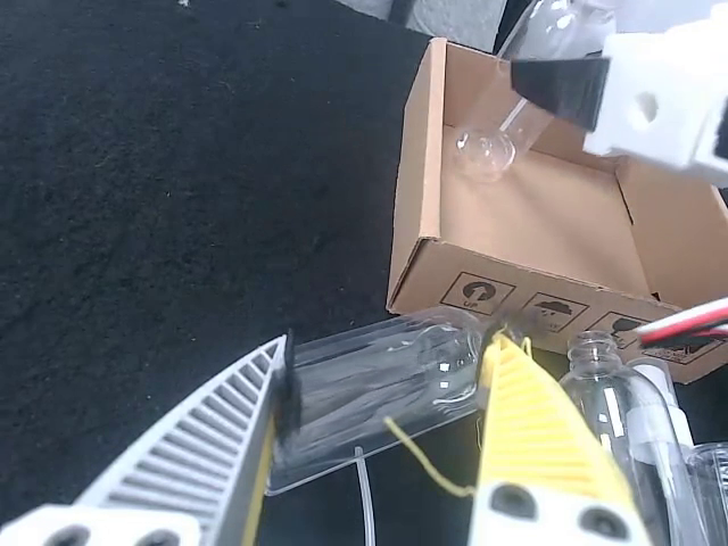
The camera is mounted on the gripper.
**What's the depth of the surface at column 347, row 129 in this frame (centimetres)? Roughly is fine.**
about 31 cm

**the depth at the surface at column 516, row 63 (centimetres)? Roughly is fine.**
about 23 cm

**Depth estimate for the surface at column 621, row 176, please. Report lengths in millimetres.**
about 333 mm

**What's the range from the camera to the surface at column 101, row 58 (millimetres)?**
about 295 mm

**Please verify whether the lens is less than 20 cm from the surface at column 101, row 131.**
no

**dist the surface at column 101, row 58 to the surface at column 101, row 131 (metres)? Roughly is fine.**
about 0.06 m

